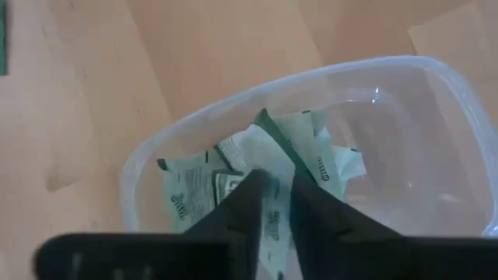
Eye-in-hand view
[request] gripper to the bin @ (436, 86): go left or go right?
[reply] Right, no doubt.
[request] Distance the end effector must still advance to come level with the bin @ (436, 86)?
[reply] 4.0 centimetres in the pointing direction.
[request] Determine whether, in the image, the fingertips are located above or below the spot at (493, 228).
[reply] In the image, the fingertips are above the spot at (493, 228).
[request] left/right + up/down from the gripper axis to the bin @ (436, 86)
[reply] Move the gripper 9.0 centimetres right and 3.6 centimetres up.
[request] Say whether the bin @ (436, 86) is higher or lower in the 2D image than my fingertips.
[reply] The bin @ (436, 86) is higher in the 2D image.
